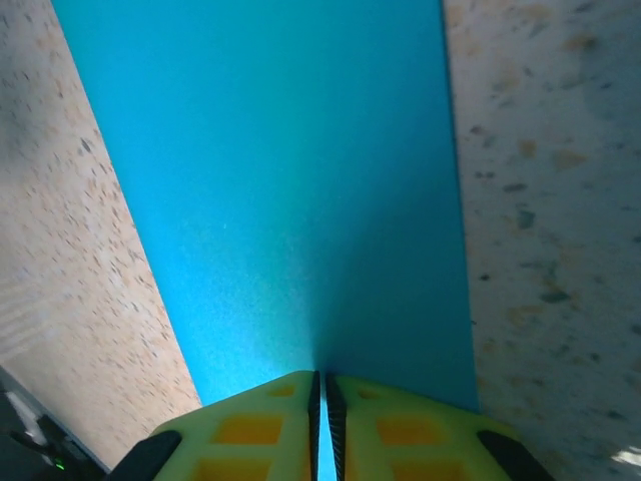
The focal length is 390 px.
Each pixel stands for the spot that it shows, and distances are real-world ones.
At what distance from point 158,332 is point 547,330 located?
0.423ft

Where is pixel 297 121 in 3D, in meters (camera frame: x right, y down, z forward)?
(-0.004, -0.021, 0.067)

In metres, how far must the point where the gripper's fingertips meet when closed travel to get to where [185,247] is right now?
0.053

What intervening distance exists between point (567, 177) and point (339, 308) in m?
0.046

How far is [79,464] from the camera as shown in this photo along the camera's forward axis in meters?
0.366

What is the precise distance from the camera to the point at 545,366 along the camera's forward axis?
5.8 cm

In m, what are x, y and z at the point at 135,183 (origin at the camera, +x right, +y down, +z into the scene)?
(-0.053, -0.017, 0.110)

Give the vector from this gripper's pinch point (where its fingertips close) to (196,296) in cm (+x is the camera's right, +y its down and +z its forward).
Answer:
(-3.8, -2.0, 2.0)

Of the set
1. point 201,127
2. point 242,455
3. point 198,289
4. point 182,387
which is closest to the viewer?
point 242,455

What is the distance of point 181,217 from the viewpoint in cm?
10.2

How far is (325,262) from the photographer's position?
0.249ft

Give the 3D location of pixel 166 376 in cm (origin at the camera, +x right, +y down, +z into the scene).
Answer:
(-6.3, 5.3, 15.7)

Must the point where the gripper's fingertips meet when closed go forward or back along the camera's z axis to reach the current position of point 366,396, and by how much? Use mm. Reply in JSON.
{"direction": "back", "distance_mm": 18}

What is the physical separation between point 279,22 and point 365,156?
25 mm

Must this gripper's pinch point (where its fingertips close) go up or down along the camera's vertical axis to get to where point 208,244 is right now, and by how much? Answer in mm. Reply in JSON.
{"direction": "up", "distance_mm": 35}

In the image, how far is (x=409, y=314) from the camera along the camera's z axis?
0.069 meters

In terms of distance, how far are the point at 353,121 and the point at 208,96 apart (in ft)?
0.111

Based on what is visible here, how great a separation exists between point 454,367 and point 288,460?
0.105 ft

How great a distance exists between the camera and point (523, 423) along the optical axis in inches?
2.55

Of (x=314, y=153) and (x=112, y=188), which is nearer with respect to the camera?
(x=314, y=153)

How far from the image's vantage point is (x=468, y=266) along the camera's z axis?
0.196 feet

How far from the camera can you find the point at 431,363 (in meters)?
0.070

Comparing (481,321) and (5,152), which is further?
(5,152)

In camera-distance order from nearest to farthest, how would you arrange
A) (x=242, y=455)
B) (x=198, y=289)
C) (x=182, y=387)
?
(x=242, y=455), (x=198, y=289), (x=182, y=387)

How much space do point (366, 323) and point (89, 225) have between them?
0.386ft

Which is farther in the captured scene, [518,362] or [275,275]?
[275,275]

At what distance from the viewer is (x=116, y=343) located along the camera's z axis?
180 mm
